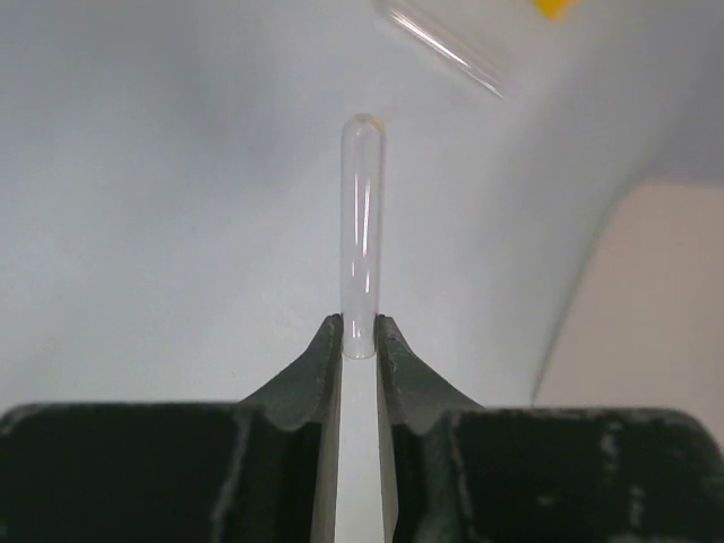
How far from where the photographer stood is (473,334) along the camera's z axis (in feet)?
0.876

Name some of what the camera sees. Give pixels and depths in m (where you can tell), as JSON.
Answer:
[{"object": "clear tube", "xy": [362, 215]}, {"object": "pale table", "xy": [169, 204], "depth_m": 0.190}]

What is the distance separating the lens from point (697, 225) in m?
0.292

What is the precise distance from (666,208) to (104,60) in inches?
12.43

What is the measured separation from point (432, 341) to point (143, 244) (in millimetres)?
161

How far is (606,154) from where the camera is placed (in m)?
0.255

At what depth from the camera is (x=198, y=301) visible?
208mm

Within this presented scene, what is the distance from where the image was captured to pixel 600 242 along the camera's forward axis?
274 millimetres

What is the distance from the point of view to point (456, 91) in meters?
0.214

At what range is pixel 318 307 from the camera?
0.751ft

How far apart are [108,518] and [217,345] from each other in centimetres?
19.8

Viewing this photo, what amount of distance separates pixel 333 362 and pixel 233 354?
5.32 inches

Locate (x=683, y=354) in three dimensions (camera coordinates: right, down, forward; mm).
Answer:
(243, 61, 334)

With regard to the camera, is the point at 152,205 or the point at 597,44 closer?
the point at 152,205

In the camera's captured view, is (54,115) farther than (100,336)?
No

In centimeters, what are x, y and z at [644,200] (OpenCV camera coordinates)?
(17.4, -4.6, 27.3)

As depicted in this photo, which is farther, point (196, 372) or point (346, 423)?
point (346, 423)

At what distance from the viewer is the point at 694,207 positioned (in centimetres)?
28.7
